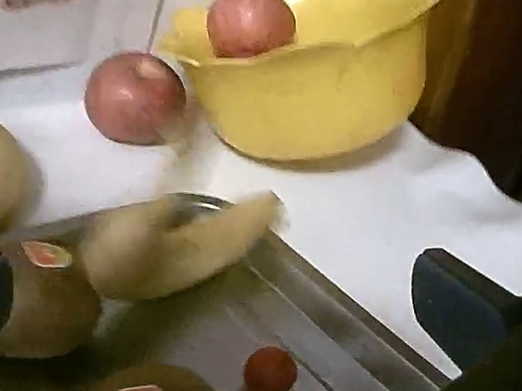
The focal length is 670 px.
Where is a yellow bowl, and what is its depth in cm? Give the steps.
Location: (327, 95)
Edges: (189, 79), (425, 55)
Span in the image = √((425 - 189)² + (79 - 55)²) = 237 px
Physical span ≈ 16.6 cm
Distance from the camera = focal length · physical span / span in the image = 670 · 16.6 / 237 = 46.9 cm
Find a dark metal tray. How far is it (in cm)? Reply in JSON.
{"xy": [361, 377], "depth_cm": 31.6}
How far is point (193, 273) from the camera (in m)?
0.351
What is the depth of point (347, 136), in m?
0.451
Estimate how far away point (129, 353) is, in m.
0.313
